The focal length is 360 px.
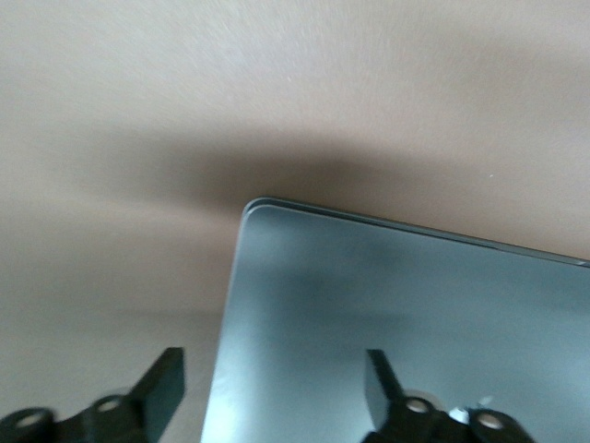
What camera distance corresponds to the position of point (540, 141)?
0.166m

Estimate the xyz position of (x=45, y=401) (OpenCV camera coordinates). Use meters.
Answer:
(-0.135, 0.094, 0.189)

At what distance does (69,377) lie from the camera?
0.185 m

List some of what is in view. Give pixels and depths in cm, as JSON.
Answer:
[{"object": "grey lid", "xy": [387, 305], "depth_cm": 18.3}]

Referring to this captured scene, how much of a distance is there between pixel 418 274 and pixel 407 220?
0.029 metres

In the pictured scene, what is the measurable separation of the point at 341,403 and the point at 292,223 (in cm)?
11.3

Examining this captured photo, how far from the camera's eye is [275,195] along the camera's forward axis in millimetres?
162

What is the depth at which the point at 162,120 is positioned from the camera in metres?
0.146

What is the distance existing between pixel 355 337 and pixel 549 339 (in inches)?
4.56

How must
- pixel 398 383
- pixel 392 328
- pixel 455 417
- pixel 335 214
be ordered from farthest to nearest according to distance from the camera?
pixel 455 417 > pixel 392 328 > pixel 335 214 > pixel 398 383

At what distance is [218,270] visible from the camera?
172 millimetres

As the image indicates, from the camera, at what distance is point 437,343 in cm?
19.5

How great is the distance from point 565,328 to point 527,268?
2.03 inches

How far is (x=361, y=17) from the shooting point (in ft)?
0.460

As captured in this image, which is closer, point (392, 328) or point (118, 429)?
point (118, 429)

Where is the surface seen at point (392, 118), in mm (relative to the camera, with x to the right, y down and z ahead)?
(41, -47, 155)

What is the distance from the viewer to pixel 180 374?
0.149 metres

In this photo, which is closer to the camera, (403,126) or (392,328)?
(403,126)
